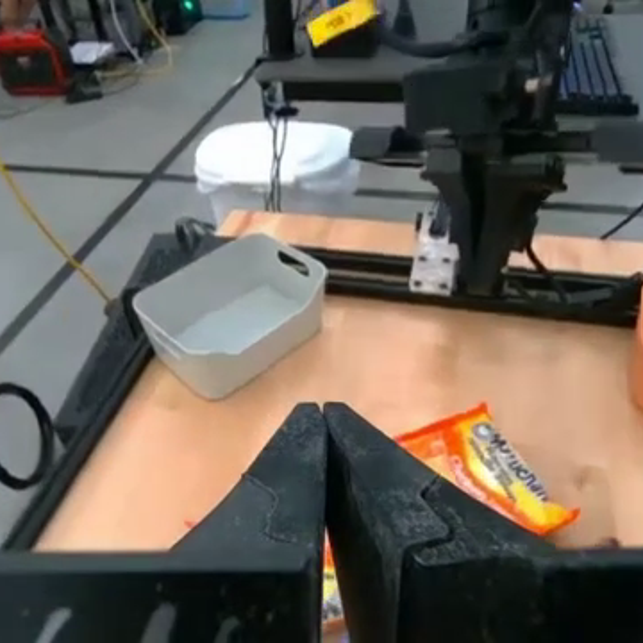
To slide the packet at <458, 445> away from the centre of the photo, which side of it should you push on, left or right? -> left
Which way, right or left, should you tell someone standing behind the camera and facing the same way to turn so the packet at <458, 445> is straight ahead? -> right
